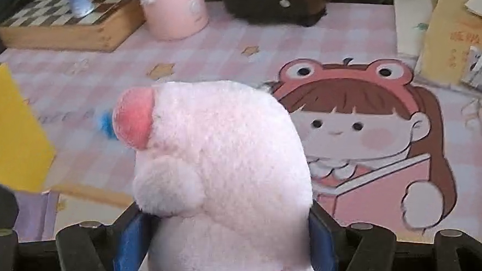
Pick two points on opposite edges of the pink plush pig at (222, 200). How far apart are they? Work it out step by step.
Physical size ~ 5.4 cm
Endpoints: (135, 203), (312, 198)
Size in the image = sqrt((312 - 135)**2 + (203 - 198)**2) = 177 px
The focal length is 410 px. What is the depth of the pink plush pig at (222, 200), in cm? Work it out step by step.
Depth = focal length * physical size / size in the image = 410 * 5.4 / 177 = 12.5 cm
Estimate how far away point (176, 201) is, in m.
0.114
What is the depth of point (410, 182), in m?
0.287
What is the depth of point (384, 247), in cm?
8.2
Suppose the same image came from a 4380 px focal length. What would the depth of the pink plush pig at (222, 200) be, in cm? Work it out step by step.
Depth = focal length * physical size / size in the image = 4380 * 5.4 / 177 = 133.6 cm
